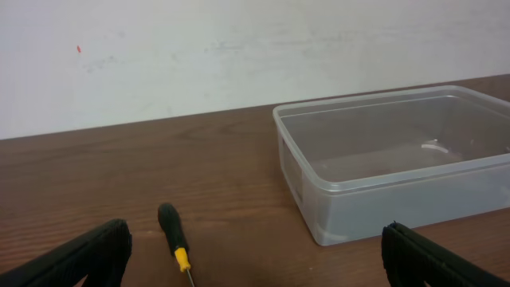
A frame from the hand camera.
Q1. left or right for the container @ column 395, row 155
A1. Right

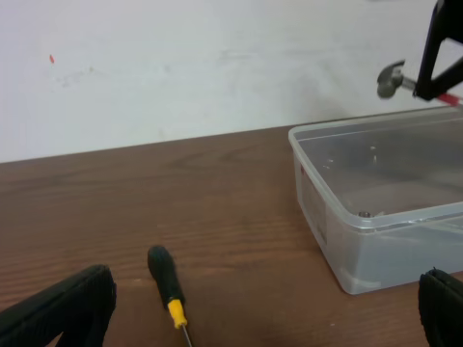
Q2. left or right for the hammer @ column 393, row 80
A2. Right

